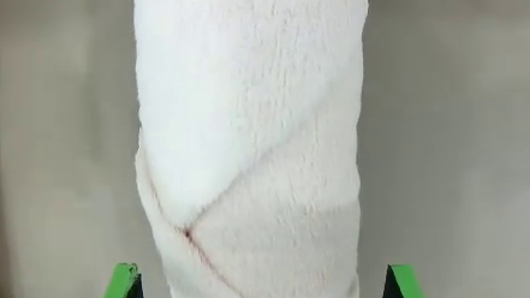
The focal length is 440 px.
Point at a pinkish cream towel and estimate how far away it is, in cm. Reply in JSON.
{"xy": [250, 119], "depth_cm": 11.4}
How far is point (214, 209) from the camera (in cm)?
12.2
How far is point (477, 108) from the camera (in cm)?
18.1
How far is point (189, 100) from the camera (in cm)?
11.4
